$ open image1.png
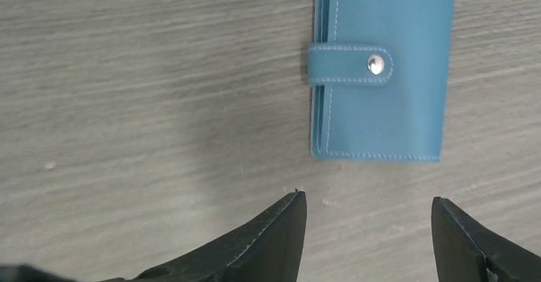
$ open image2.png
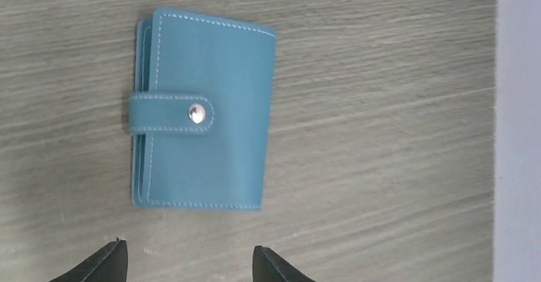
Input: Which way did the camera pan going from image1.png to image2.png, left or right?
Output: right
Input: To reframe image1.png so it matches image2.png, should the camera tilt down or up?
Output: up
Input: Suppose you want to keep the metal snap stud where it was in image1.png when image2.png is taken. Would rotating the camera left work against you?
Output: no
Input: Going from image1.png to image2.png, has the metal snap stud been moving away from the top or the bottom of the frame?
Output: the top
